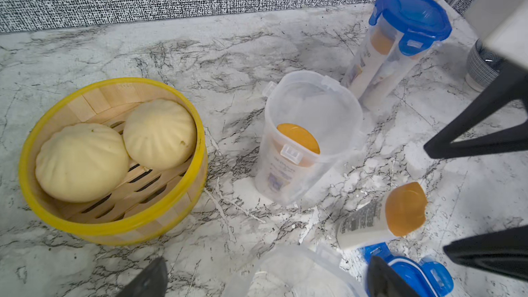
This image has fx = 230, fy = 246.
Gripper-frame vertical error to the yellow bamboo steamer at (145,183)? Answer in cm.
6.0 centimetres down
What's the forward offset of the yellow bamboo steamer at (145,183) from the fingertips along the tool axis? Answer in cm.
13.1 centimetres
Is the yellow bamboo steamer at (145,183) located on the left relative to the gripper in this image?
Yes
